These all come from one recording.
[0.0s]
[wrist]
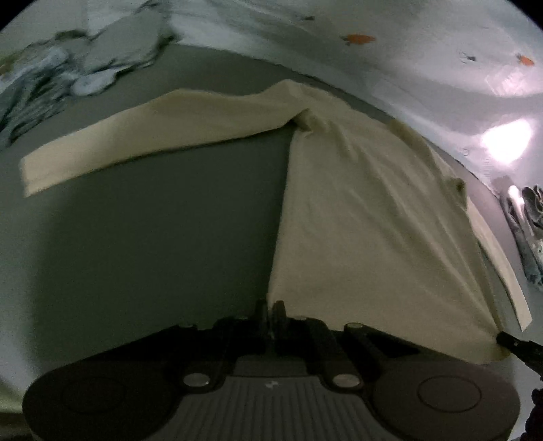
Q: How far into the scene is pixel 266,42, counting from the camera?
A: 508 millimeters
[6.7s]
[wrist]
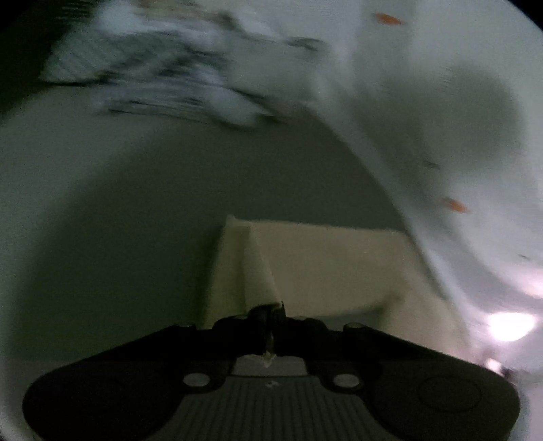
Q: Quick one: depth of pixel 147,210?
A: 202 millimeters
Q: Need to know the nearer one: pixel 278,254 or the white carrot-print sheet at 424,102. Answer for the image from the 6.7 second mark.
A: pixel 278,254
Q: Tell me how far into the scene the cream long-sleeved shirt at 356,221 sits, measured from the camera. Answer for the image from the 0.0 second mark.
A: 242 millimeters
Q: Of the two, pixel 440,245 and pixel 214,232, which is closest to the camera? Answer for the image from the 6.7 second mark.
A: pixel 214,232
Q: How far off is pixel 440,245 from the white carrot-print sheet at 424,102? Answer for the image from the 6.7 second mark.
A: 387 millimeters
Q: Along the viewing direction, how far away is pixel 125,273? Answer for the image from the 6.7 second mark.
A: 167 millimeters
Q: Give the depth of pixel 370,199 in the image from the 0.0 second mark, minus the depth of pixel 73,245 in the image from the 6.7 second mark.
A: 116 millimeters
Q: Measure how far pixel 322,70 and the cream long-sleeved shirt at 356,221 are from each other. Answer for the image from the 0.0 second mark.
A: 508 millimeters
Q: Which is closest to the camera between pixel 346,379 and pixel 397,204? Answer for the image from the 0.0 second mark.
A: pixel 346,379
